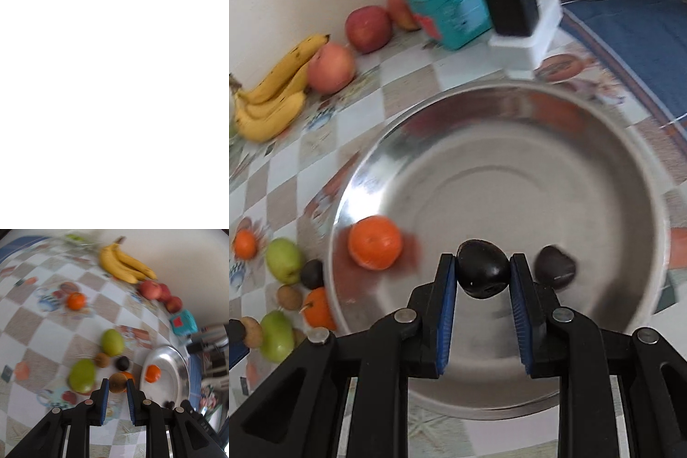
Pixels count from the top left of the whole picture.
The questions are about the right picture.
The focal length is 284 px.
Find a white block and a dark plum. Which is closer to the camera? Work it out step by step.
White block: at (512, 52), depth ≈ 24.7 cm
Dark plum: at (483, 275), depth ≈ 11.0 cm
Compare the depths: 11.0 < 24.7
Answer: dark plum
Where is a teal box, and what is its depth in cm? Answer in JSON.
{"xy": [450, 5], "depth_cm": 25.1}
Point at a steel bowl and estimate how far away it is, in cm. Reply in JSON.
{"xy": [574, 130], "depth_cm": 19.4}
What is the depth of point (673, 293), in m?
0.141
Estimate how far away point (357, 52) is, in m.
0.363
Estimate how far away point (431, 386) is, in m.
0.139
